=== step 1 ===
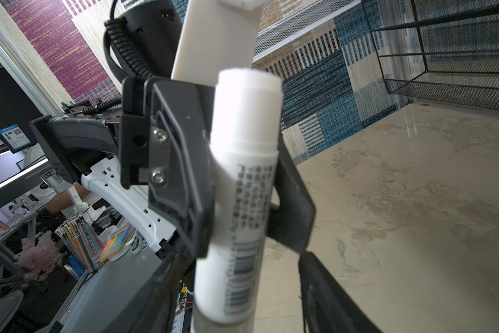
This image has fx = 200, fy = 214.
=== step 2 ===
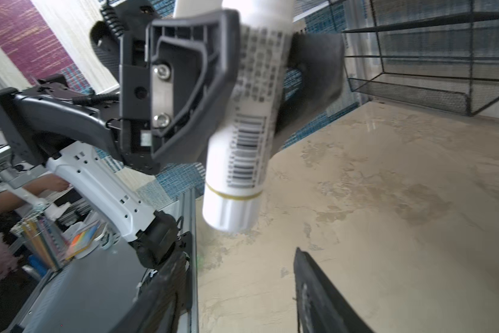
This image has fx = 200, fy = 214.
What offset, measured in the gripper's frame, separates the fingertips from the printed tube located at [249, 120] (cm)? 0.4 cm right, then 6.6 cm up, then 0.0 cm forward
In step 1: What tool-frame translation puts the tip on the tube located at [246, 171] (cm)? 0.2 cm right, then 5.4 cm up, then 1.0 cm back
